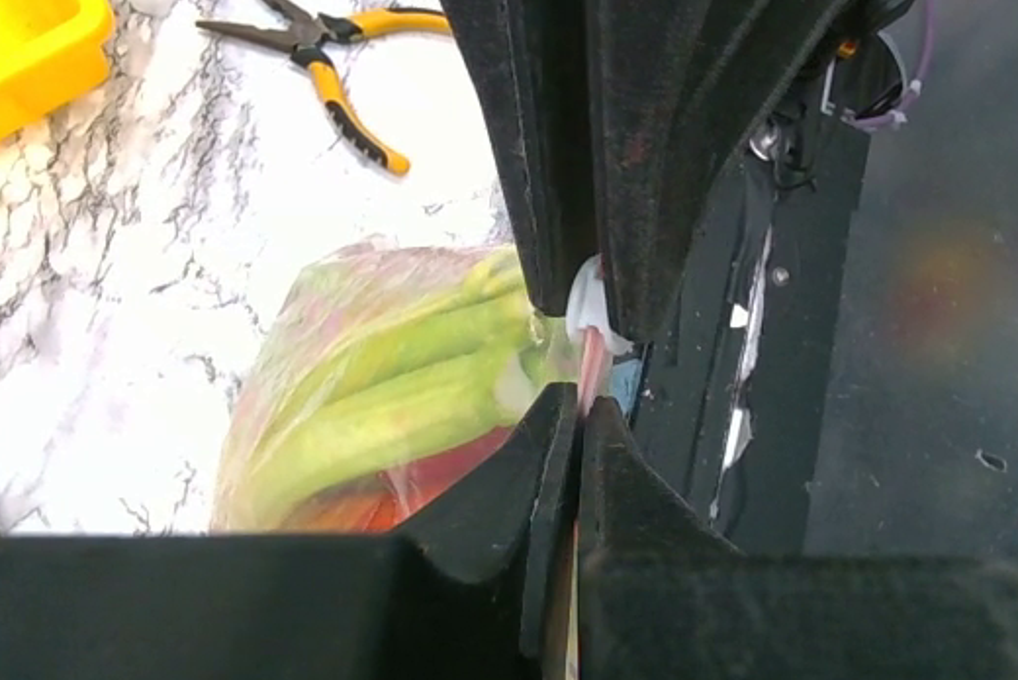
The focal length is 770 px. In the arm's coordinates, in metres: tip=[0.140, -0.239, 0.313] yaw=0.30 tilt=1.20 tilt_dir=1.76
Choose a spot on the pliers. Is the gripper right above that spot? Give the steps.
Pliers: at (306, 34)
Where the gripper would land: (577, 415)
Offset right in the picture ≈ -0.105 m
Offset up in the picture ≈ 0.273 m
Picture right, in the arm's axes = (cos(yaw), sin(yaw)) = (cos(0.30), sin(0.30)) = (0.955, 0.296)
Picture up, in the arm's axes = (-sin(yaw), cos(yaw)) = (-0.296, 0.955)
Move = offset right · picture right + offset up · picture up = -0.105 · (0.955, 0.296) + 0.273 · (-0.296, 0.955) = (-0.181, 0.230) m
New position = tip + move = (0.140, -0.239) + (-0.181, 0.230) = (-0.041, -0.009) m
Length of the move = √((-0.181)² + 0.230²) = 0.293 m
Lined up (within 0.02 m)? 0.293 ≥ 0.02, so no
